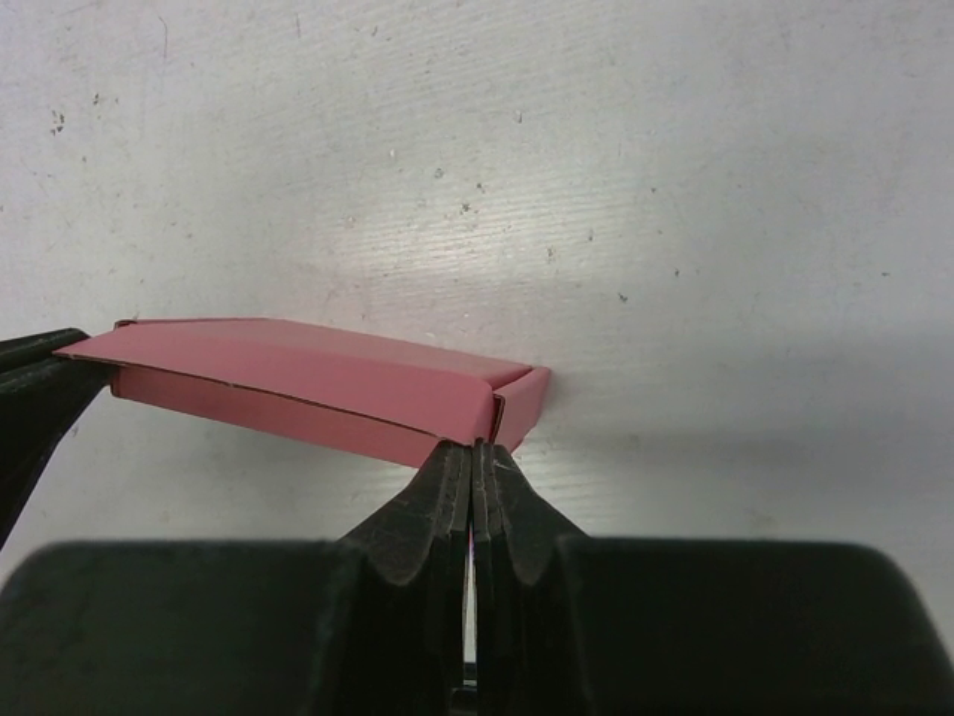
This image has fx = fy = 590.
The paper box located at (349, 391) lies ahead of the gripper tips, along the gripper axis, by 1.4 centimeters.
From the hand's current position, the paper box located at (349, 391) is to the left.
